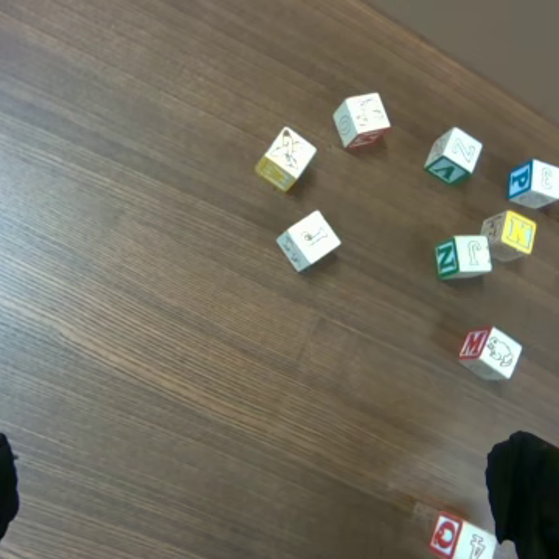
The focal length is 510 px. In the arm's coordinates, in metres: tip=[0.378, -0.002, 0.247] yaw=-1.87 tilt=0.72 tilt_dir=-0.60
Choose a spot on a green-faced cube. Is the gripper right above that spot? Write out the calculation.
Green-faced cube: at (463, 250)
Where the gripper would land: (160, 412)
Gap right in the image: about 0.223 m
Gap up in the image: about 0.123 m
Image right, in the arm's axes = (cos(yaw), sin(yaw)) = (cos(-1.87), sin(-1.87)) = (-0.295, -0.956)
Image up, in the arm's axes = (-sin(yaw), cos(yaw)) = (0.956, -0.295)
Move = gap right * image right + gap up * image up = 0.223 * (-0.295, -0.956) + 0.123 * (0.956, -0.295) = (0.052, -0.249) m
New position = tip + move = (0.378, -0.002) + (0.052, -0.249) = (0.430, -0.251) m
Length of the move = sqrt(0.052^2 + (-0.249)^2) = 0.254 m
Lined up (within 0.02 m)? 0.254 >= 0.02, so no
